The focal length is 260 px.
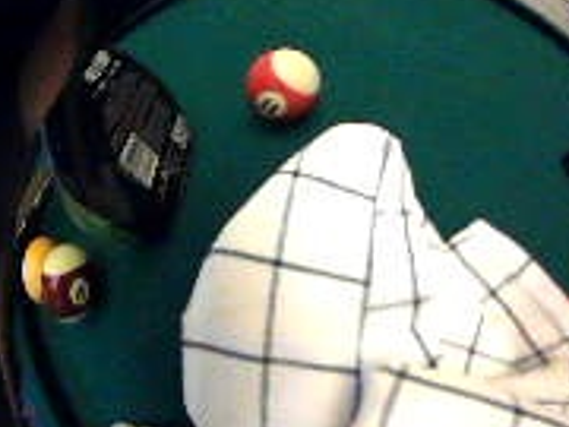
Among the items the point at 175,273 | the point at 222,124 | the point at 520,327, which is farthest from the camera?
the point at 222,124

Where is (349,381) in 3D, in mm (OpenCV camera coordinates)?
(27, 83, 107)

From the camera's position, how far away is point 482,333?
4.28 inches

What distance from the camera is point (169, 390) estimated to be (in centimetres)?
13.8

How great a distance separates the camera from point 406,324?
0.381 feet

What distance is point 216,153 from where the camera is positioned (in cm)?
20.7

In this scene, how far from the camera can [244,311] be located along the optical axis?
132mm

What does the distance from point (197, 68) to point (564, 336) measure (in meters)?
0.42

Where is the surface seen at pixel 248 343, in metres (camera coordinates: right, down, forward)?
(-0.023, 0.065, 0.125)

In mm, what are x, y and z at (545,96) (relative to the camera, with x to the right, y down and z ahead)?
(360, -209, 225)

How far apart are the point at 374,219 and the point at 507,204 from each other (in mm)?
136

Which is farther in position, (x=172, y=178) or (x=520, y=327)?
(x=172, y=178)

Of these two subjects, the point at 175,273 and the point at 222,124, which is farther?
the point at 222,124

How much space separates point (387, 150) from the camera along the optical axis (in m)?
0.16

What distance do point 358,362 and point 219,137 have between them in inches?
7.62

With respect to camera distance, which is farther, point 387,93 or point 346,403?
point 387,93

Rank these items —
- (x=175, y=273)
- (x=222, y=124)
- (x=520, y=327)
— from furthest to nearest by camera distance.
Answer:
(x=222, y=124), (x=175, y=273), (x=520, y=327)

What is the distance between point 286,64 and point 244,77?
9.9 cm

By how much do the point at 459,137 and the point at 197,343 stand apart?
26.2 centimetres

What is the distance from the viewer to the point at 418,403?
0.08 meters

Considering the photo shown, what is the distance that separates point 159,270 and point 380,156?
0.17m

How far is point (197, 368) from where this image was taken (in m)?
0.12

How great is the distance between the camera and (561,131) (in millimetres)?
195
